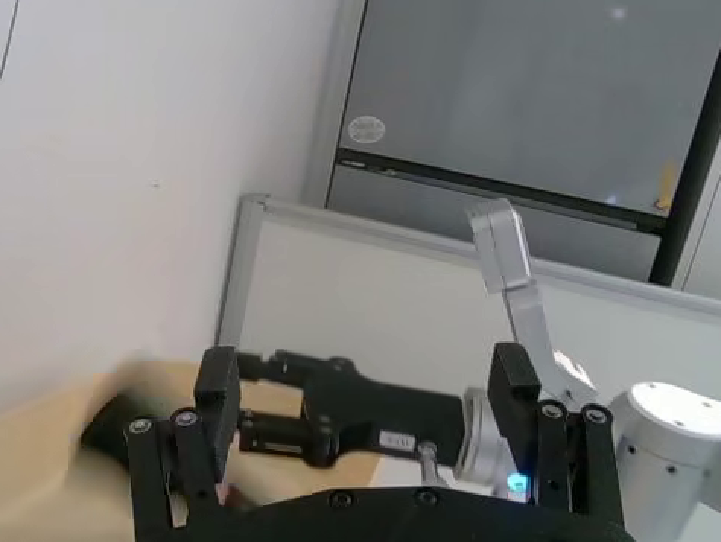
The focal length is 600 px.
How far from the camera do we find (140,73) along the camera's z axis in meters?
0.577

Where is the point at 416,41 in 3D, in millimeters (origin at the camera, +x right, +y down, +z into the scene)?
(104, -428, 1150)

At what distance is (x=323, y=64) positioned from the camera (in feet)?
3.550

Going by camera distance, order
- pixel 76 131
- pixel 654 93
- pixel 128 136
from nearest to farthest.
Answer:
pixel 76 131 → pixel 128 136 → pixel 654 93

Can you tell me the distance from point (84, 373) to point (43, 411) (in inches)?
6.07

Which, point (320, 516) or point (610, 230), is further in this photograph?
point (610, 230)

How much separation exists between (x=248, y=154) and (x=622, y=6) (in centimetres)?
72.5

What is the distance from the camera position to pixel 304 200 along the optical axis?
1.152 meters

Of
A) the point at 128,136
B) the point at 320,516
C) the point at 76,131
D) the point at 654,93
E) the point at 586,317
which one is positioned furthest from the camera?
the point at 654,93

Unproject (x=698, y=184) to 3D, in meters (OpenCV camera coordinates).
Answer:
(0.602, -0.152, 1.070)

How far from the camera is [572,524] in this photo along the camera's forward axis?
105mm

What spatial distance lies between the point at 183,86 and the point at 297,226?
0.916 feet

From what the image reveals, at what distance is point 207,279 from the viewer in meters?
0.825

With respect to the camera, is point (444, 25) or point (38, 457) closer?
point (38, 457)

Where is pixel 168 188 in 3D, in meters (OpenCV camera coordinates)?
(-0.213, -0.091, 0.671)

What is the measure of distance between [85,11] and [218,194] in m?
0.326

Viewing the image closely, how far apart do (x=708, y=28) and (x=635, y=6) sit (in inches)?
5.07

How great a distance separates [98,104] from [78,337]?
0.710 ft

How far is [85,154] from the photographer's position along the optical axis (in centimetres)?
52.8

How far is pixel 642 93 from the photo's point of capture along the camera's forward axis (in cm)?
108.8

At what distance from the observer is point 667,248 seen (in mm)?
1124

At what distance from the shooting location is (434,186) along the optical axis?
46.42 inches

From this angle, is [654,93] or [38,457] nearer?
[38,457]
